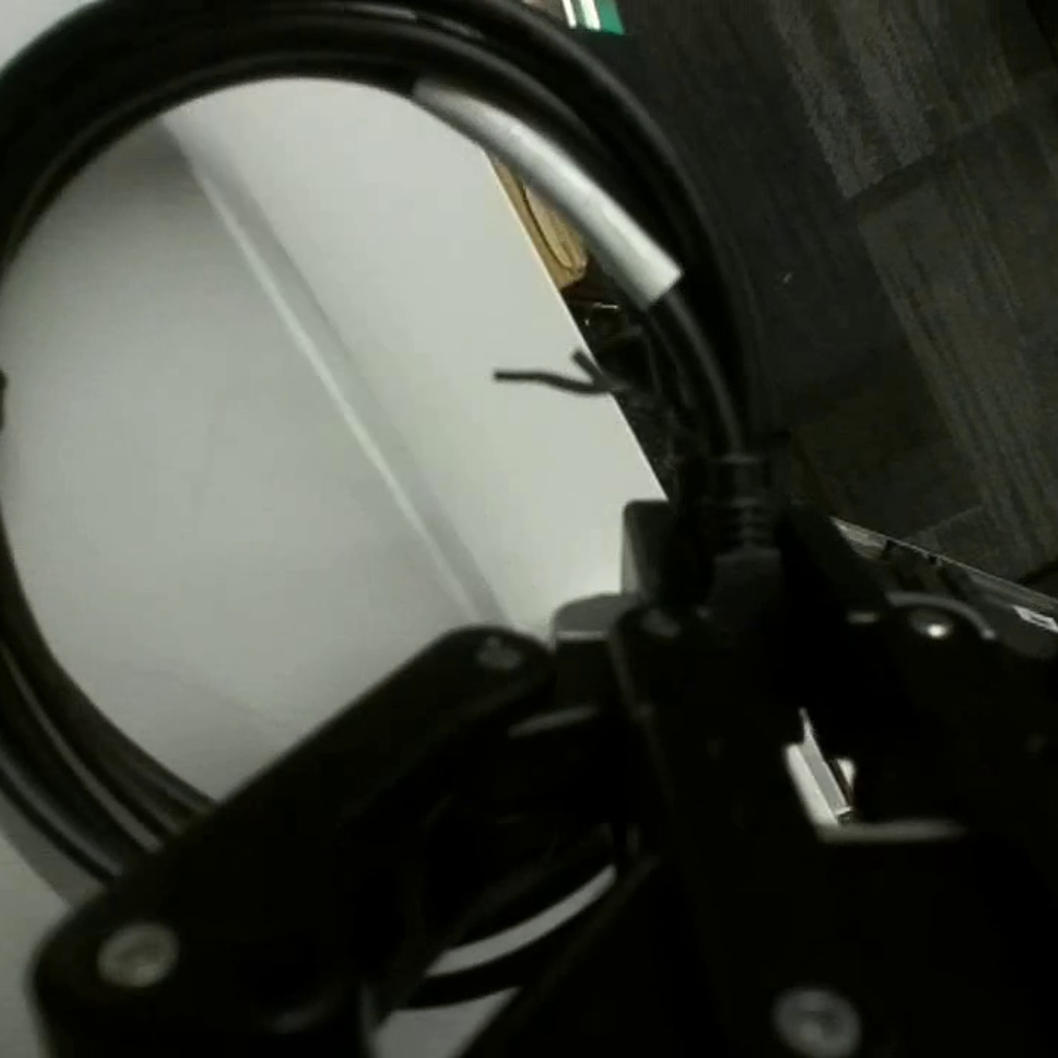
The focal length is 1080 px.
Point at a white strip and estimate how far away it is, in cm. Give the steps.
Position in the image: (637, 262)
Opposite edges: (442, 82), (668, 290)
Size in the image = √((668 − 442)² + (290 − 82)²) = 307 px
Real size ≈ 4.1 cm
Distance from the camera = focal length × real size / size in the image = 1080 × 4.1 / 307 = 14.4 cm
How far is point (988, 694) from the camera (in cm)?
10.8
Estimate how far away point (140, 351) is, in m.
0.19
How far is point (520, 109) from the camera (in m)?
0.14
